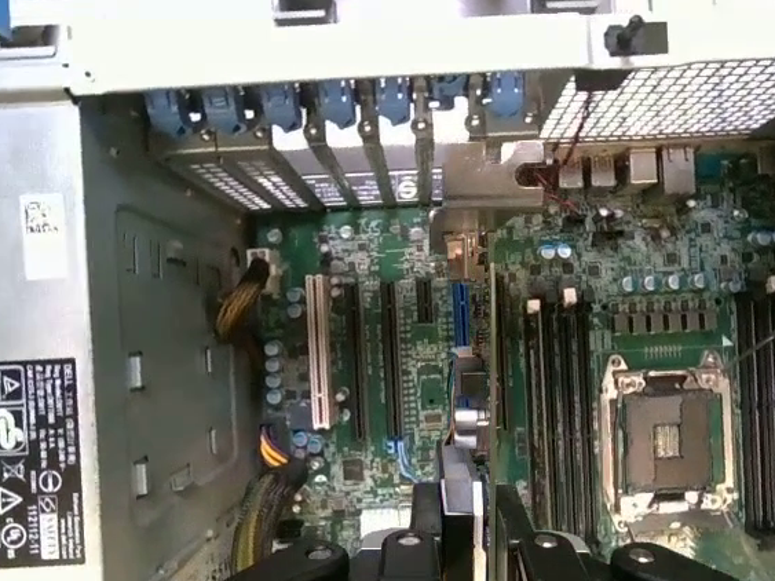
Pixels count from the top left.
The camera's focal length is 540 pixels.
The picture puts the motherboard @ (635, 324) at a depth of 305 mm.
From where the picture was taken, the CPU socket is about 309 mm away.
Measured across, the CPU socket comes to 77 mm.
